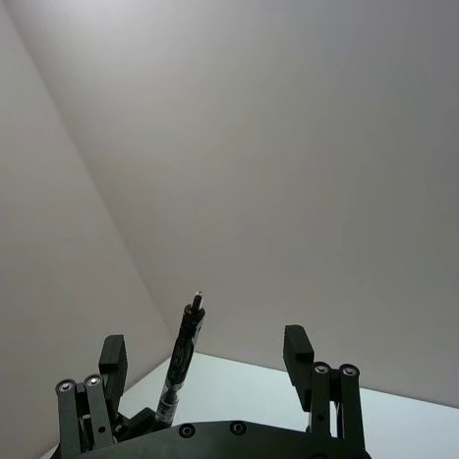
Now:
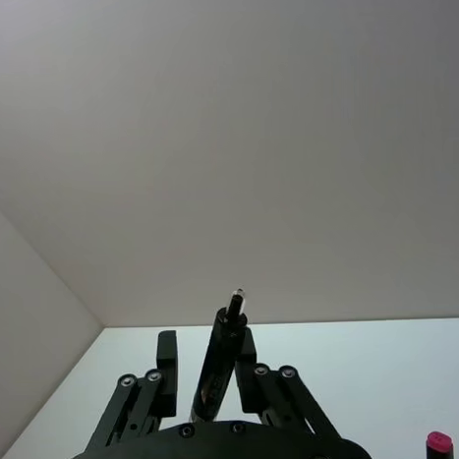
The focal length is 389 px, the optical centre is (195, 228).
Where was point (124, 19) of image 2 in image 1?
[228, 89]
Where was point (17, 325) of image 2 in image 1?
[106, 325]
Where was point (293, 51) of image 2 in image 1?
[360, 130]
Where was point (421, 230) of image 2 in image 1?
out of view
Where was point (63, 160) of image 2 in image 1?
[168, 193]
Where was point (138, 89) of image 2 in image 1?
[232, 145]
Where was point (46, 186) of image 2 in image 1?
[152, 212]
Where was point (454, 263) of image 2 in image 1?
out of view
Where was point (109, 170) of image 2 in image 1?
[202, 207]
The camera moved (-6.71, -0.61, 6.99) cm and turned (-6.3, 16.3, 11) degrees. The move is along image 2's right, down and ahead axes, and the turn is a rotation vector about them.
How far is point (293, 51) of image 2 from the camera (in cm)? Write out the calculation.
Match in image 1: (360, 130)
Lens distortion: small
Without the rotation = (360, 130) rotated by (6.3, -16.3, -11) degrees = (220, 73)
Parallax in x = 220 - 293 = -73 px
Pixels from centre = 220 - 195 = 25 px
Depth = (focal length * move right - pixels from centre * move ahead) / parallax = (389 * (-6.71) - 25 * 6.99) / (-73) = (-2610.19 - 174.75) / (-73) = -2784.94 / (-73) = 38.1 cm
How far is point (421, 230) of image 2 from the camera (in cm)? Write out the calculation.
Match in image 1: out of view, so can't triangulate
Depth by eye ≈ 44.0 cm
